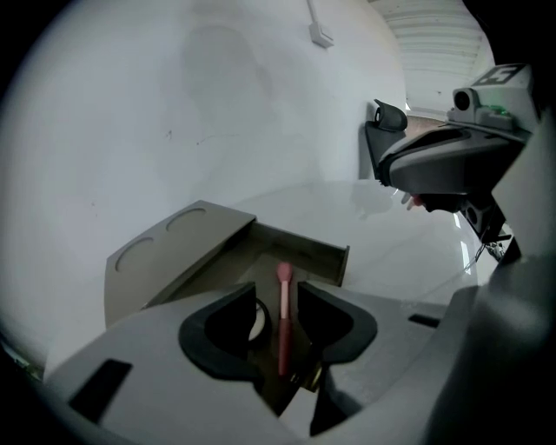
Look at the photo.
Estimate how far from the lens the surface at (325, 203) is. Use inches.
about 11.8 inches
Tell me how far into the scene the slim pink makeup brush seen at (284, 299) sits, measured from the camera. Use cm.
about 12.1 centimetres
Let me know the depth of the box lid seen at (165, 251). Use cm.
about 14.1 centimetres
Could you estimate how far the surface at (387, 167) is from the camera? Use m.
about 0.072 metres
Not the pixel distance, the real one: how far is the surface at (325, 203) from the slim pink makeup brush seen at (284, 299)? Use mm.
about 240 millimetres
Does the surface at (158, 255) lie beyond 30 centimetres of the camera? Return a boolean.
false
